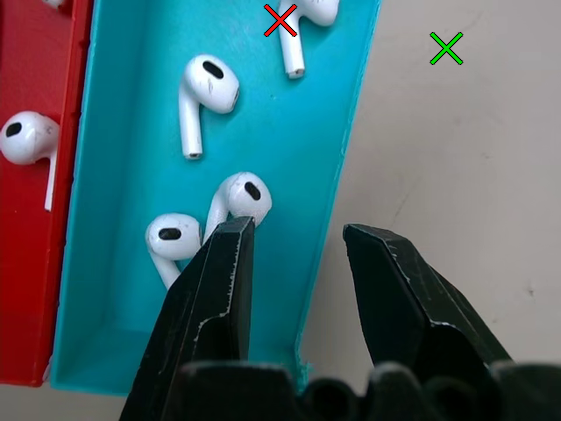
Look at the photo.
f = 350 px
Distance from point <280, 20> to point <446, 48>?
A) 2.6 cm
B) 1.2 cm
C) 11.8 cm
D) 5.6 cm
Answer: D
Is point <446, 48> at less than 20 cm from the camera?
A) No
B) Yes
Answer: B
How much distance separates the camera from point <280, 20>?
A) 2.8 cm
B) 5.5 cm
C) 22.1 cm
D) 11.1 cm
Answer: D
